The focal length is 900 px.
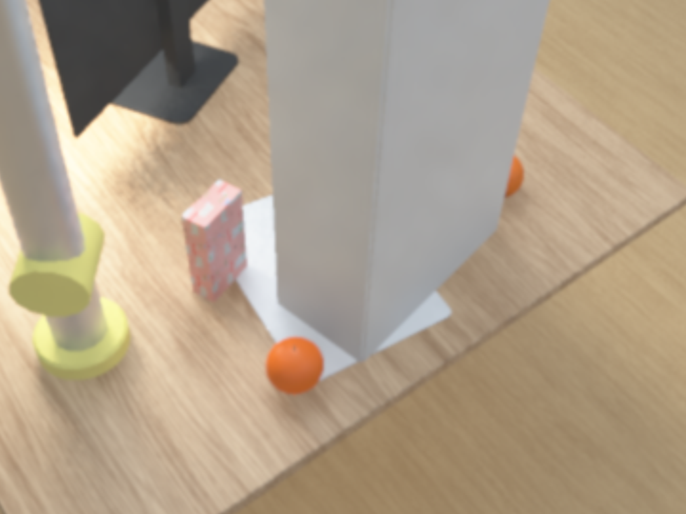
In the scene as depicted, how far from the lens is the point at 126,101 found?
1.655 meters

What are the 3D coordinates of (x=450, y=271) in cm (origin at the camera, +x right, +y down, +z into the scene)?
(17.2, 2.3, 141.9)

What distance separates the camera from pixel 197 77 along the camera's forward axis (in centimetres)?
170.5

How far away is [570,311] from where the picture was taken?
2.244 metres

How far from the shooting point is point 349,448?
200.2 centimetres

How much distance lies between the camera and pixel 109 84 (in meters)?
1.509

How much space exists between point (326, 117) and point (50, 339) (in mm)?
543

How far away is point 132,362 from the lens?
1324mm

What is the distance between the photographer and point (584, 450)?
199.9 centimetres

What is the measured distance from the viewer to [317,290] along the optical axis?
50.38 inches

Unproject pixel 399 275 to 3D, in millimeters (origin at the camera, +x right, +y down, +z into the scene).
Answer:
(79, 25, 1247)

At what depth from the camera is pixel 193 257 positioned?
4.359ft

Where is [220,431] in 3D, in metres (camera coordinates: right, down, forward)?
(-0.160, 0.232, 1.258)
